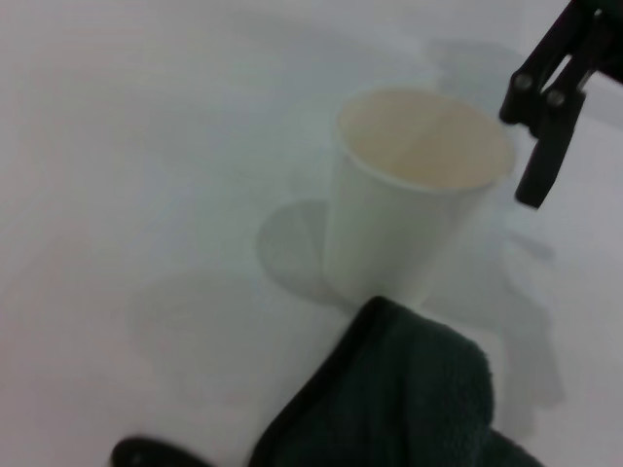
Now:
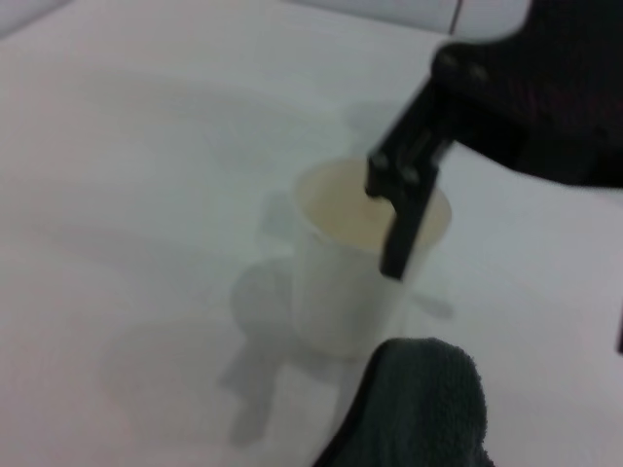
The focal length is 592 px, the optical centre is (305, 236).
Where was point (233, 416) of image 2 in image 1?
[273, 347]
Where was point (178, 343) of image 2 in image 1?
[220, 269]
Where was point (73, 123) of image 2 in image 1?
[125, 40]
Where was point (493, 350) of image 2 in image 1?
[556, 308]
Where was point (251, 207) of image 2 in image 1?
[304, 140]
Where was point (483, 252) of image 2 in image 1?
[551, 206]
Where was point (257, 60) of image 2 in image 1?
out of view
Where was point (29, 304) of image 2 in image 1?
[70, 215]
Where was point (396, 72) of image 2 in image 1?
[466, 15]
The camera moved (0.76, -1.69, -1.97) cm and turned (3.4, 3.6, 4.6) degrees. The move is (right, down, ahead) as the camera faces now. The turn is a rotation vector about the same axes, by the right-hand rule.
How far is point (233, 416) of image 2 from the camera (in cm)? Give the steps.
In image 1: (273, 347)
Lens distortion: small
With the camera's turn undone = (273, 347) rotated by (-3.4, -3.6, -4.6) degrees = (245, 388)
Shift in y = 388 - 416 = -28 px
Pixels from centre = 388 - 236 = 152 px
Depth = (focal length * move down - pixels from centre * move ahead) / shift = (592 * (-1.69) - 152 * (-1.97)) / (-28) = (-1000.48 - (-299.44)) / (-28) = -701.04 / (-28) = 25.0 cm
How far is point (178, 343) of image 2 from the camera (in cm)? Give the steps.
In image 1: (220, 269)
Lens distortion: small
With the camera's turn undone = (220, 269) rotated by (-3.4, -3.6, -4.6) degrees = (186, 313)
Shift in y = 313 - 343 = -30 px
Pixels from centre = 313 - 236 = 77 px
Depth = (focal length * move down - pixels from centre * move ahead) / shift = (592 * (-1.69) - 77 * (-1.97)) / (-30) = (-1000.48 - (-151.69)) / (-30) = -848.79 / (-30) = 28.3 cm
